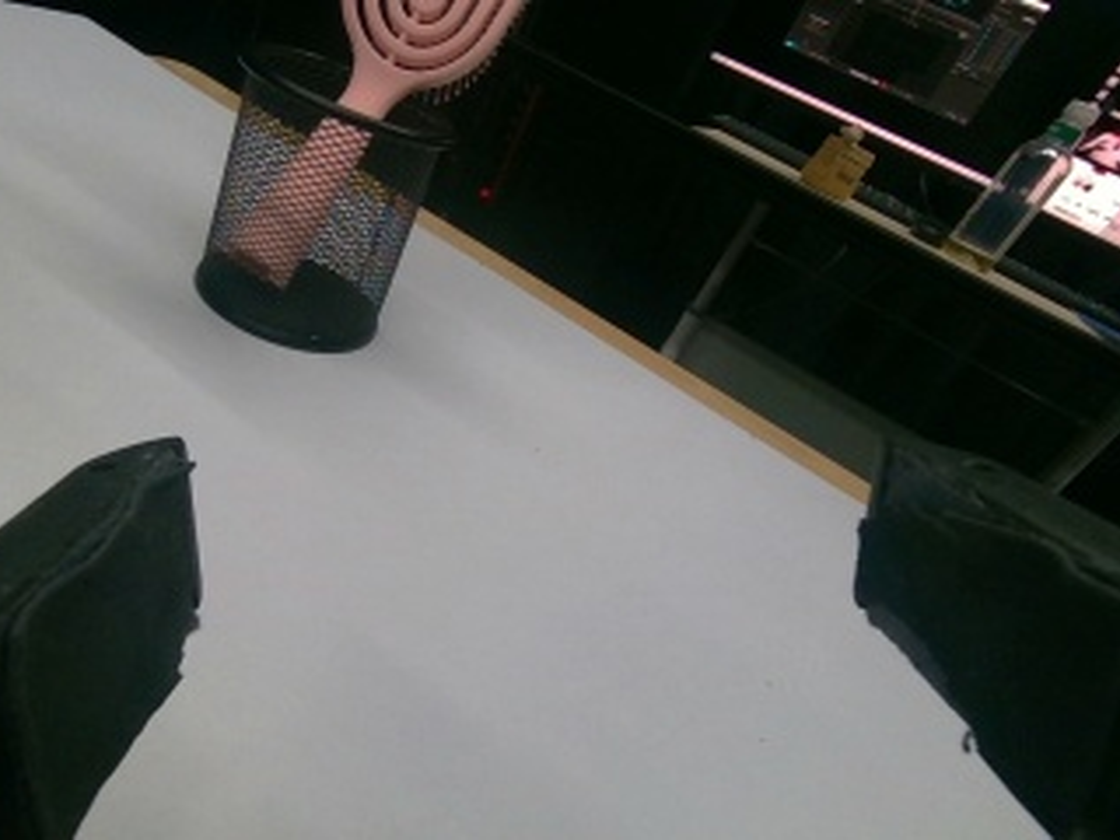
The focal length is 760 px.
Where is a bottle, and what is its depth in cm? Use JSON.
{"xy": [1034, 169], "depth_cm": 109.6}
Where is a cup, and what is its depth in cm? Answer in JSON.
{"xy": [327, 169], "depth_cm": 28.1}
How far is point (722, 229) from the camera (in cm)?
161.6
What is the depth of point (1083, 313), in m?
1.22
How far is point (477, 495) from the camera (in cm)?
28.4
